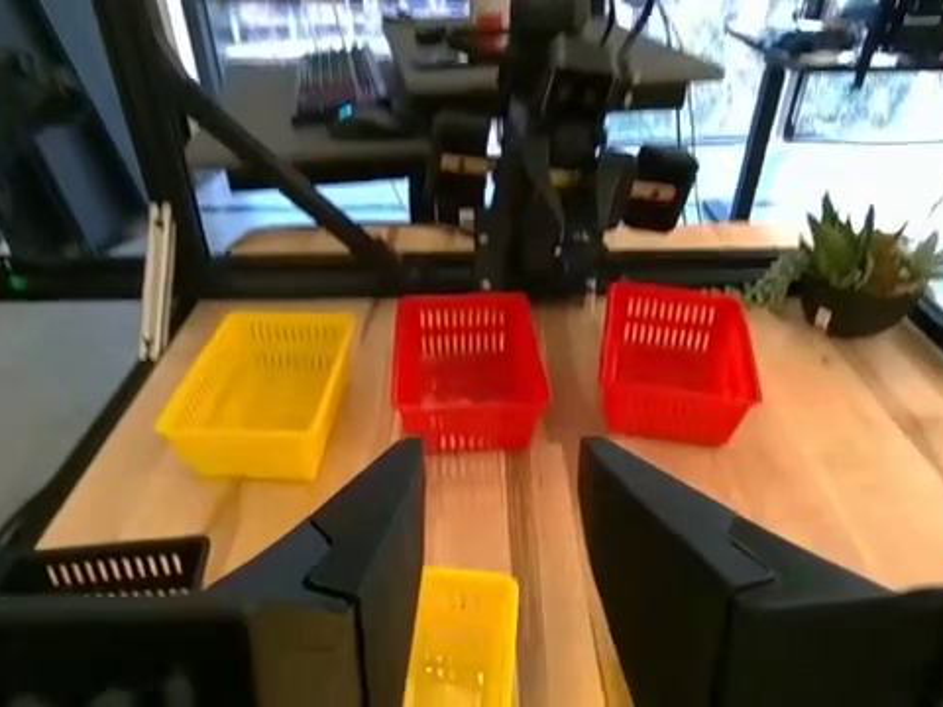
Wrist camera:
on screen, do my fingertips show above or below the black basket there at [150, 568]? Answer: The fingertips appear above the black basket there at [150, 568] in the frame.
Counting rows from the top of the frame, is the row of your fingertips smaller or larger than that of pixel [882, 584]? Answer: The row number is smaller for the fingertips.
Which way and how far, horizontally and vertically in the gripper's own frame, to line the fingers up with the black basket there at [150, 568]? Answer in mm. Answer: Aligning the claw with the black basket there at [150, 568] in the end effector's frame takes 177 mm left and 180 mm down.
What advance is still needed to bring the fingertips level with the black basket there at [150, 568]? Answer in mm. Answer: The remaining forward travel before the fingers are even with the black basket there at [150, 568] is 194 mm.
